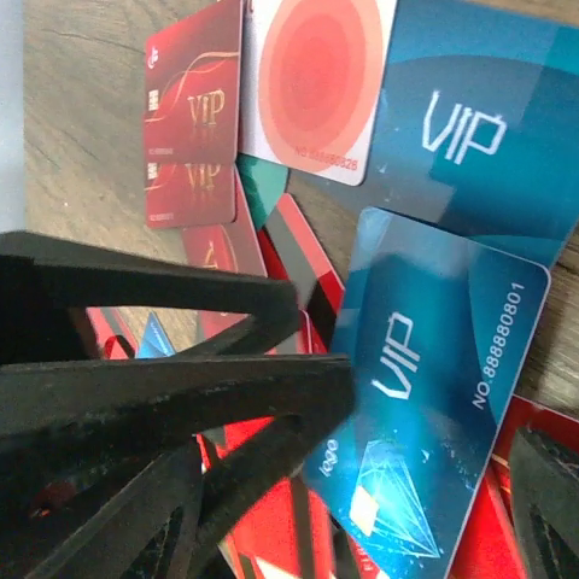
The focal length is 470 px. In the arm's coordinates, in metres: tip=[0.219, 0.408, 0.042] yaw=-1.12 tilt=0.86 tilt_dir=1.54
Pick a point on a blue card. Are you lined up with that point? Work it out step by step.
Blue card: pixel (438, 319)
Going straight down, the gripper lands at: (426, 429)
Offset right in the picture: about 0.003 m
Offset up in the picture: about 0.026 m
Picture right, in the arm's axes = (cos(yaw), sin(yaw)) = (cos(-1.12), sin(-1.12)) = (0.436, -0.900)
Picture up, in the arm's axes = (-sin(yaw), cos(yaw)) = (0.900, 0.436)
Move = offset right * picture right + offset up * picture up = 0.003 * (0.436, -0.900) + 0.026 * (0.900, 0.436) = (0.025, 0.009) m
New position = tip + move = (0.219, 0.408) + (0.025, 0.009) = (0.244, 0.417) m
Length of the move = sqrt(0.025^2 + 0.009^2) = 0.027 m
Lined up (within 0.02 m)? 0.027 >= 0.02, so no
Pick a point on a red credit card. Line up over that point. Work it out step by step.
Red credit card: pixel (191, 57)
Going straight down, the gripper lands at: (426, 429)
Offset right in the picture: about -0.110 m
Offset up in the picture: about 0.117 m
Picture right, in the arm's axes = (cos(yaw), sin(yaw)) = (cos(-1.12), sin(-1.12)) = (0.436, -0.900)
Picture up, in the arm's axes = (-sin(yaw), cos(yaw)) = (0.900, 0.436)
Move = offset right * picture right + offset up * picture up = -0.110 * (0.436, -0.900) + 0.117 * (0.900, 0.436) = (0.057, 0.150) m
New position = tip + move = (0.219, 0.408) + (0.057, 0.150) = (0.276, 0.558) m
Length of the move = sqrt(0.057^2 + 0.150^2) = 0.160 m
Already lined up (within 0.02 m)? 0.160 >= 0.02, so no
